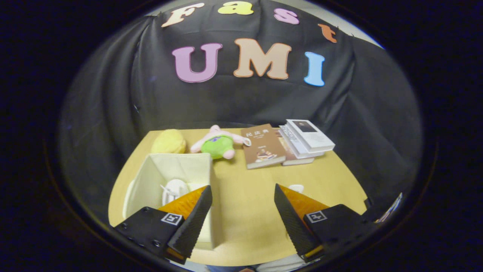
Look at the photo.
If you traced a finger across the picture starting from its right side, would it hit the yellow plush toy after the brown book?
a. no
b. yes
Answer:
b.
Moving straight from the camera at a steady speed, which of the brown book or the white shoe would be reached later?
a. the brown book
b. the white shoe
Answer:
a.
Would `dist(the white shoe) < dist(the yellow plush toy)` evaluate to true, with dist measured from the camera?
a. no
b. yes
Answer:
b.
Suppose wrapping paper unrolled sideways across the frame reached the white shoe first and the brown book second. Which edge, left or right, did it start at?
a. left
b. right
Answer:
a.
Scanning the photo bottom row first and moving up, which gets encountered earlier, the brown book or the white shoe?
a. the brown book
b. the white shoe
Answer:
b.
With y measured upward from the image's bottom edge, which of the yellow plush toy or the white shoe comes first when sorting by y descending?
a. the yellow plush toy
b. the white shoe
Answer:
a.
